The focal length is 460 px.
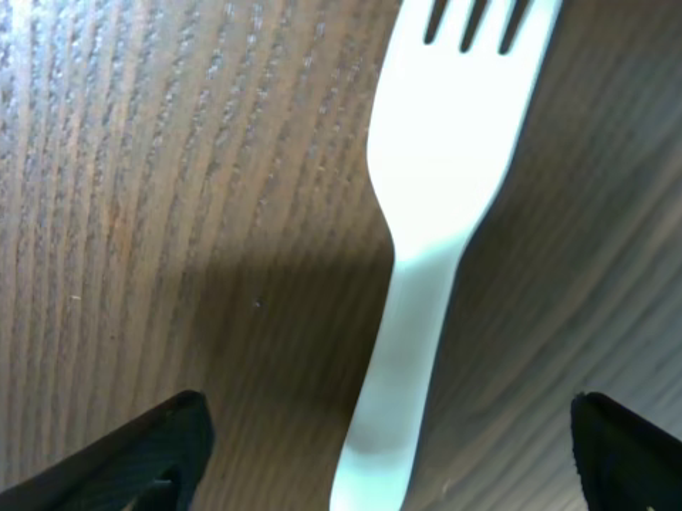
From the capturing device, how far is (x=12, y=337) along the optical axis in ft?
0.321

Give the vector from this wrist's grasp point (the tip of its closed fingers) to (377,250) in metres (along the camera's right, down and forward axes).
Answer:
(-0.001, -0.035, 0.001)

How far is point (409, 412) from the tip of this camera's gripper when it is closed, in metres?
0.035

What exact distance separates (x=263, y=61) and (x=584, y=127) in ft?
0.199

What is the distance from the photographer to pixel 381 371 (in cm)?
11.6

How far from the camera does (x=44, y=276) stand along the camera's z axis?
9.1 centimetres

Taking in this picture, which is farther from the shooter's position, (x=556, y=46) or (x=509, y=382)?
(x=509, y=382)

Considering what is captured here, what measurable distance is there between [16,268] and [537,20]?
102mm

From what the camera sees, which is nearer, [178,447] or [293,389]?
[178,447]

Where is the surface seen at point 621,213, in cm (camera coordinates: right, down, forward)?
(6.3, -0.9, 9.8)

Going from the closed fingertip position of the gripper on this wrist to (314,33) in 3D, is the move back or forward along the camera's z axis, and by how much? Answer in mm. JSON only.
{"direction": "back", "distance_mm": 22}

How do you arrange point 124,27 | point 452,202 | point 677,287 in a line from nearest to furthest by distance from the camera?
point 124,27 → point 452,202 → point 677,287

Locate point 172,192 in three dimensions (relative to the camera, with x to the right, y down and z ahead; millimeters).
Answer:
(-29, -11, 84)

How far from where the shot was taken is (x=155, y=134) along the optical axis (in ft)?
0.258

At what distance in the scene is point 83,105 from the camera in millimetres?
75

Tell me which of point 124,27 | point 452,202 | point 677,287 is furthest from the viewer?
point 677,287

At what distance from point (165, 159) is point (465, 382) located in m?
0.092

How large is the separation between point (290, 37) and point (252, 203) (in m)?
0.030

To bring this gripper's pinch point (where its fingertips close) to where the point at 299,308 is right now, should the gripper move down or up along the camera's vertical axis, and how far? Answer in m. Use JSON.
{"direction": "up", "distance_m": 0.022}

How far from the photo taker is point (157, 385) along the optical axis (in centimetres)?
11.0

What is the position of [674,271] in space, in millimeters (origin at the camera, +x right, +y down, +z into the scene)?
(85, 4, 110)

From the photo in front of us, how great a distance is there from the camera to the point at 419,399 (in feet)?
0.407

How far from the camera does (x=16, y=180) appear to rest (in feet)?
0.264

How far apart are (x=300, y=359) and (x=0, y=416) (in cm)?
6.7

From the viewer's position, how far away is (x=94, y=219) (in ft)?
0.284

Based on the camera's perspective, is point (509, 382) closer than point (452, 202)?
No

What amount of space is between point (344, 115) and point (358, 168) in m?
0.010
